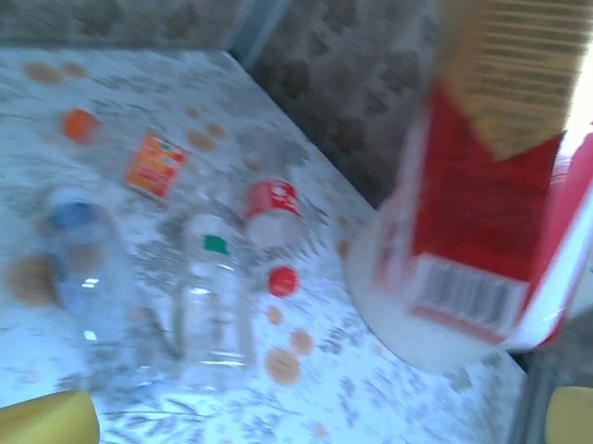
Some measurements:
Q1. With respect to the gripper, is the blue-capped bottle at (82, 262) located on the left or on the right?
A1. To line up with the blue-capped bottle at (82, 262), the gripper must shift left.

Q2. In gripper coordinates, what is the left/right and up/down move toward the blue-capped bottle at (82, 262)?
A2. To line the gripper up with the blue-capped bottle at (82, 262) in its own frame, it should move 19.6 cm to the left and 10.6 cm down.

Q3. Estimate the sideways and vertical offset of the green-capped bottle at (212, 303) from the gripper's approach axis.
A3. Aligning the claw with the green-capped bottle at (212, 303) in the gripper's frame takes 9.7 cm to the left and 16.4 cm down.

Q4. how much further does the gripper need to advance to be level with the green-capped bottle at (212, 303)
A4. The green-capped bottle at (212, 303) lies ahead of the gripper tips, along the gripper axis, by 29.2 cm.

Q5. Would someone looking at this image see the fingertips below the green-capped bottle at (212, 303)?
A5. Yes.

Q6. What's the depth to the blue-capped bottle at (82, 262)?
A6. The blue-capped bottle at (82, 262) has a depth from the camera of 37.8 cm.

